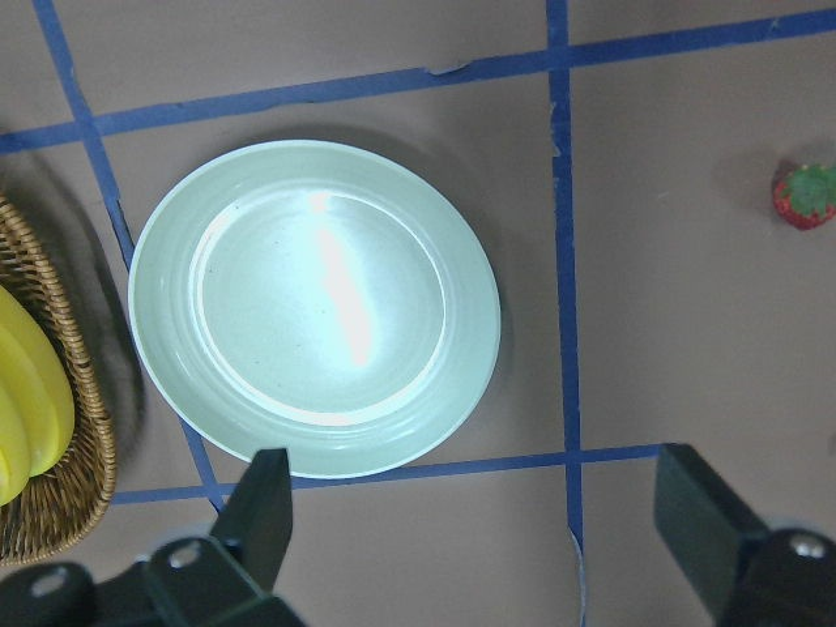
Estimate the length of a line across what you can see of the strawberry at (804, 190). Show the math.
True span ≈ 3.0 cm
Edge pixels: (804, 166), (804, 229)
Span in the image = 229 − 166 = 63 px
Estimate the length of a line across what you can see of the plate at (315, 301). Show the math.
True span ≈ 19.5 cm
Edge pixels: (135, 254), (494, 361)
Span in the image = √((494 − 135)² + (361 − 254)²) = 375 px
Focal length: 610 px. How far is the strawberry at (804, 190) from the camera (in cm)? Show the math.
Depth = focal length × true span / span in the image = 610 × 3.0 / 63 = 29.0 cm
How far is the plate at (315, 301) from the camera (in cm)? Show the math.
Depth = focal length × true span / span in the image = 610 × 19.5 / 375 = 31.7 cm
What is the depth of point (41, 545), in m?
0.384
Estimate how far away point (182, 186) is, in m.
0.294
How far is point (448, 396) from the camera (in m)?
0.350
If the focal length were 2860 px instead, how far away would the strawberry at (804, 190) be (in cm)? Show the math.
Depth = focal length × true span / span in the image = 2860 × 3.0 / 63 = 136.2 cm
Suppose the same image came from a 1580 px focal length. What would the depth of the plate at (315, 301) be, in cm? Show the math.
Depth = focal length × true span / span in the image = 1580 × 19.5 / 375 = 82.2 cm
